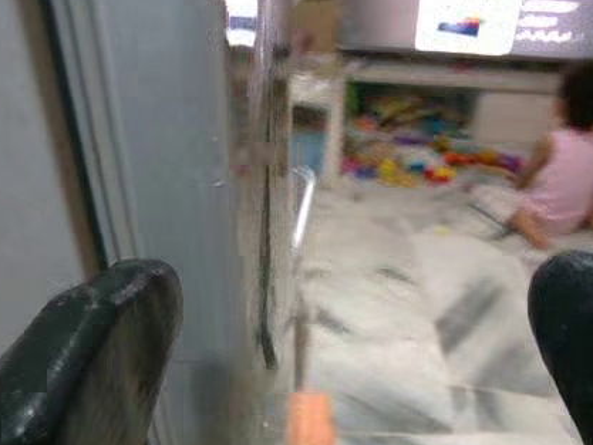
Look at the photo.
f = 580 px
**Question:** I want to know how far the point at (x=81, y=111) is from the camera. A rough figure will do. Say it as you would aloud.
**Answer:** fifteen centimetres

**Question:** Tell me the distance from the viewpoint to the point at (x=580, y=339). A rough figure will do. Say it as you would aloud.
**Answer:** eight centimetres

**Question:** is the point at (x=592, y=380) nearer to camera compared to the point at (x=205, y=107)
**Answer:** yes

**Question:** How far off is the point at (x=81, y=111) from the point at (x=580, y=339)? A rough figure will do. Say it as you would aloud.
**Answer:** twelve centimetres

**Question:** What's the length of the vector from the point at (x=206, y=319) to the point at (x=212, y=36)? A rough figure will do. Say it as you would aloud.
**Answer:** eight centimetres

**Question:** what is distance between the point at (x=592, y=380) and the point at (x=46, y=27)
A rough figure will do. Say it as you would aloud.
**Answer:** thirteen centimetres

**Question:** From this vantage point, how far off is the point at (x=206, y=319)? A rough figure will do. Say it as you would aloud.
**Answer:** eighteen centimetres

